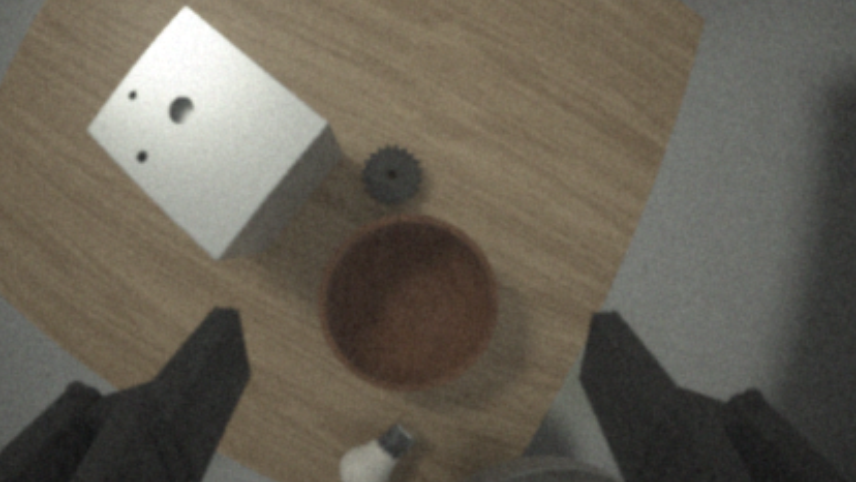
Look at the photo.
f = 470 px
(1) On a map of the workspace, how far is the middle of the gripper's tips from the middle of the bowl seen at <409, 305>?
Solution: 0.6 centimeters
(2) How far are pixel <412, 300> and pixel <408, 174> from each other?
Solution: 6.7 centimeters
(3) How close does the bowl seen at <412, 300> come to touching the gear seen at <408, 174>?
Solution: 1.4 centimeters
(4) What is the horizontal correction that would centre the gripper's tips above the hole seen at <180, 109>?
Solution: 11.8 centimeters
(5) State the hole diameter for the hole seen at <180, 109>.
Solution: 1.2 centimeters
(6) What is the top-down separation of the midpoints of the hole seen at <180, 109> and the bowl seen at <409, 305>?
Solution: 12.4 centimeters
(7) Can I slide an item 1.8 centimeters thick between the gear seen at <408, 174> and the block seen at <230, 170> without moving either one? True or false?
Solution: False
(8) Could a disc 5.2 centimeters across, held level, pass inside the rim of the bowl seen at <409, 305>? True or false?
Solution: True
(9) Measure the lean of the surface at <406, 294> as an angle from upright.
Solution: 90 deg
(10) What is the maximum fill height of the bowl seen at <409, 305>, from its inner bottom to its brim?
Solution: 3.8 centimeters
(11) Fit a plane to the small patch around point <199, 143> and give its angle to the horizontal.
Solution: 0 deg
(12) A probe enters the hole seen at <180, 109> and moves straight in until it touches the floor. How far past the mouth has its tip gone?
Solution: 0.7 centimeters
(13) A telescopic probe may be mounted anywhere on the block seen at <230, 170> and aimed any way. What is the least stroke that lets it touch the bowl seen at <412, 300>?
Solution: 3.1 centimeters
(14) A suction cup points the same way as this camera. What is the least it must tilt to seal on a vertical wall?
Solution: 84 deg
